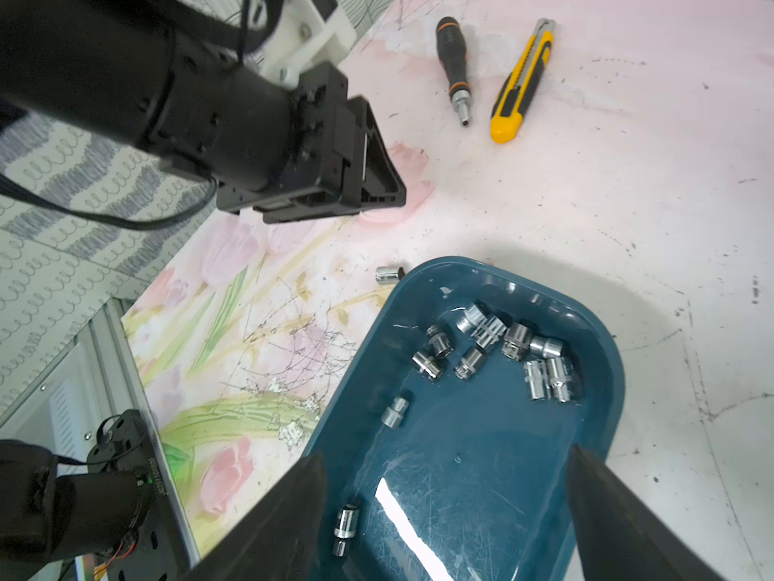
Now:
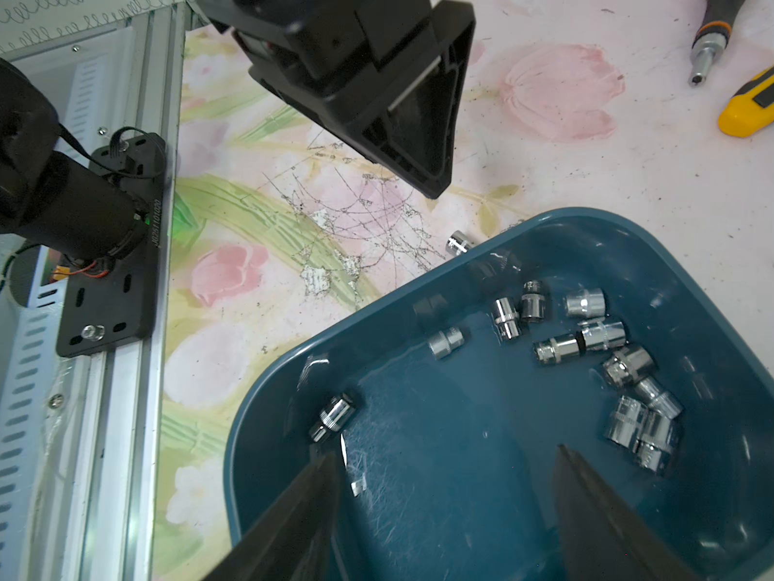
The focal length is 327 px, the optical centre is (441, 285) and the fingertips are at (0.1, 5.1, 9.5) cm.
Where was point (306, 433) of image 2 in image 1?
[332, 554]
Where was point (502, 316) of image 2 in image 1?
[422, 366]
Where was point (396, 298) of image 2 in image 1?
[335, 401]
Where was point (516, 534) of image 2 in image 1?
[513, 516]
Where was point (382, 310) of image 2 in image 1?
[332, 417]
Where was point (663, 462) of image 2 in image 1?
[570, 390]
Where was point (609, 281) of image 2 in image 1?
[478, 291]
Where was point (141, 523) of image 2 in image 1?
out of view
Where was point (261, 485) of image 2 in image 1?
out of view
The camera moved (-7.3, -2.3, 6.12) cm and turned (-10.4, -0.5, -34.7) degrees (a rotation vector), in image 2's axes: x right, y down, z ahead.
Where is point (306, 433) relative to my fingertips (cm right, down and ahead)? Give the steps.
Same point in image 1: (332, 554)
Lens distortion: small, but non-square pixels can throw off triangulation
Depth by eye ≈ 21.2 cm
Right of the camera ≈ -8.7 cm
Down from the camera ≈ 9.0 cm
Offset = (right, down, depth) - fingertips = (-8.7, 9.0, 21.2) - (0.1, 5.1, 9.5) = (-8.8, 3.9, 11.7) cm
Between the fingers? no
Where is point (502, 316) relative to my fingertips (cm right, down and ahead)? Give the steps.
Same point in image 1: (422, 366)
Lens distortion: small
With the camera's turn undone = (422, 366) rotated by (10.4, 0.5, 34.7) degrees = (401, 285)
Parallax in x = 401 - 502 = -101 px
Pixels from centre = 401 - 441 = -40 px
Depth = (focal length · move right - pixels from centre · move ahead) / parallax = (327 · (-7.3) - (-40) · 6.12) / (-101) = (-2387.1 - (-244.8)) / (-101) = -2142.3 / (-101) = 21.2 cm
Right of the camera = (x - centre x) · depth / focal length = (502 - 441) · 21.2 / 327 = 4.0 cm
Down from the camera = (y - centre y) · depth / focal length = (316 - 285) · 21.2 / 327 = 2.0 cm
Offset = (right, down, depth) - fingertips = (4.0, 2.0, 21.2) - (0.1, 5.1, 9.5) = (3.9, -3.1, 11.7) cm
Between the fingers? no
